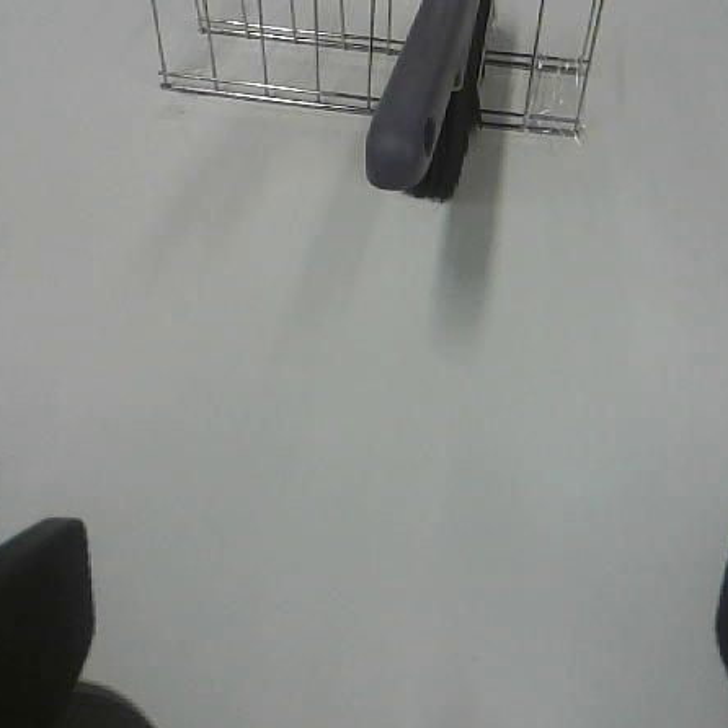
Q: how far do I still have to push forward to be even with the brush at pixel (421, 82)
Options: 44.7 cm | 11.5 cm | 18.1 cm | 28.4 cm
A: 28.4 cm
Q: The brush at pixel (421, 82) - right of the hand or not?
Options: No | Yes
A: Yes
